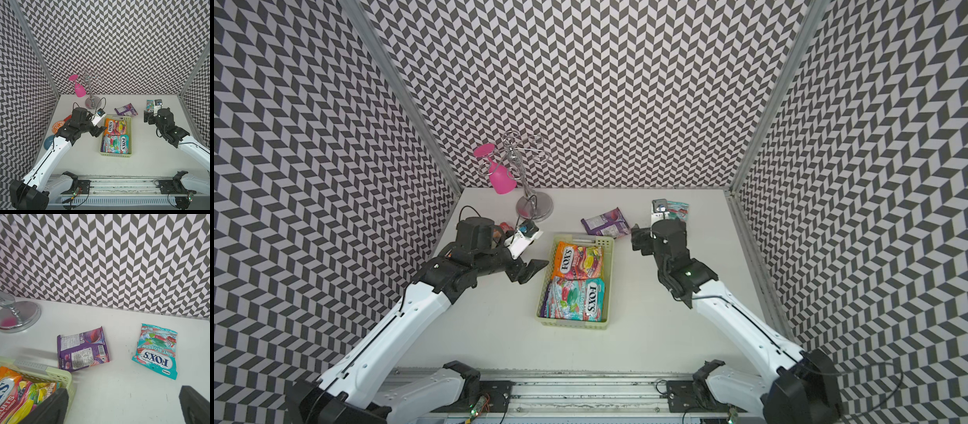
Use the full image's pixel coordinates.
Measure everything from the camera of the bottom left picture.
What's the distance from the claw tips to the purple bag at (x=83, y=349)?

30.1 centimeters.

